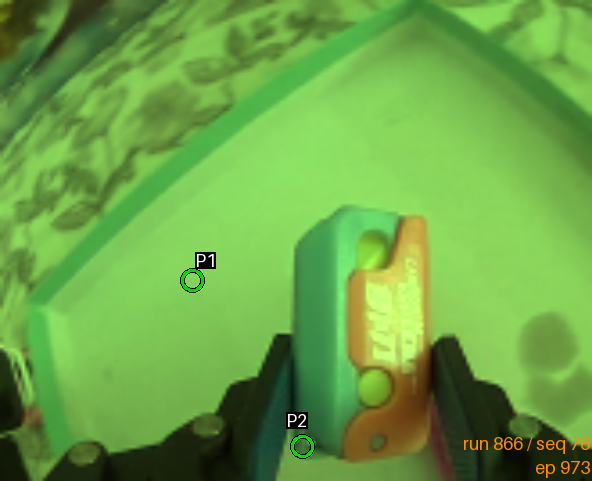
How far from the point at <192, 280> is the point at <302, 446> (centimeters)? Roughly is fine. 12
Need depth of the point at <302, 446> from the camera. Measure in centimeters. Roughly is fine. 11
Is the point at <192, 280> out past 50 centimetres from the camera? No
